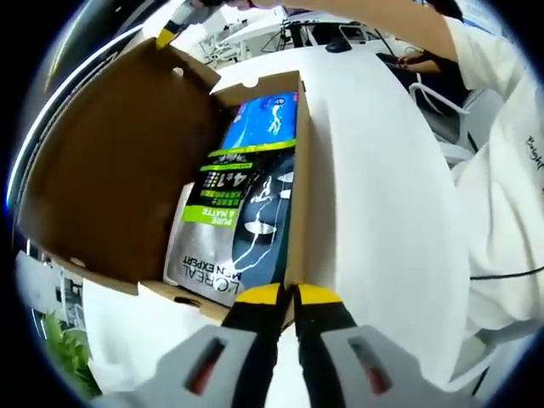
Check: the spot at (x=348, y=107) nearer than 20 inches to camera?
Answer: Yes.
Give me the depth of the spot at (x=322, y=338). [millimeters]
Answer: About 54 millimeters.
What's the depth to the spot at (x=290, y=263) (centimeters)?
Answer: About 11.4 centimeters.
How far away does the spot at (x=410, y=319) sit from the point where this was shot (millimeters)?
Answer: About 130 millimeters.
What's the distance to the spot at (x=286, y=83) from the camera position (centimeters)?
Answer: About 21.4 centimeters.
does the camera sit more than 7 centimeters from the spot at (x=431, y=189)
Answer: Yes.
